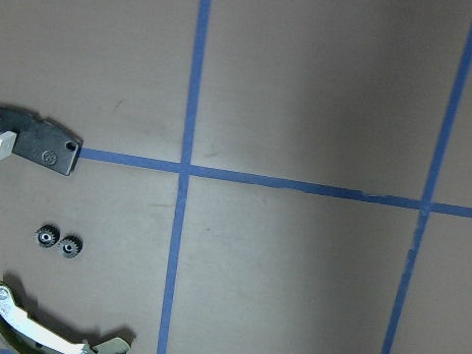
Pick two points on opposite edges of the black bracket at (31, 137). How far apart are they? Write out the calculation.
True size: about 4.1 cm
Edge pixels: (24, 156), (40, 118)
Size in the image = sqrt((40 - 24)^2 + (156 - 118)^2) = 41 px
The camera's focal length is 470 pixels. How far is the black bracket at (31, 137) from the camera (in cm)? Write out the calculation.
Depth = focal length * true size / size in the image = 470 * 4.1 / 41 = 47.0 cm
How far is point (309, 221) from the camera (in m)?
0.475
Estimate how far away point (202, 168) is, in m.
0.463
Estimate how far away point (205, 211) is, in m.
0.476
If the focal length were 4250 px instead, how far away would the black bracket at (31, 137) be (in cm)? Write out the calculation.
Depth = focal length * true size / size in the image = 4250 * 4.1 / 41 = 425.0 cm
